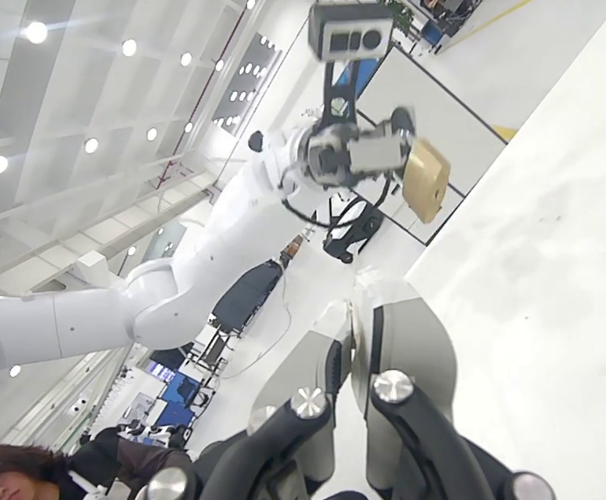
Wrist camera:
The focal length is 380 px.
Question: What's the camera's distance to the padlock at 426,177? Measure in meters. Number only.
Answer: 0.23

Question: What's the camera's distance to the spot at pixel 433,44? Measure in meters. Number only.
Answer: 5.78

Question: What's the camera's distance to the spot at pixel 56,344? Measure in meters. Number only.
Answer: 0.49

Question: What's the camera's distance to the spot at pixel 441,442? Measure in meters. Number only.
Answer: 0.07

Question: What's the camera's distance to the spot at pixel 182,182? Measure in meters. Number only.
Answer: 6.71

Question: What's the camera's distance to the spot at pixel 145,89? Measure in meters. Number only.
Answer: 5.52

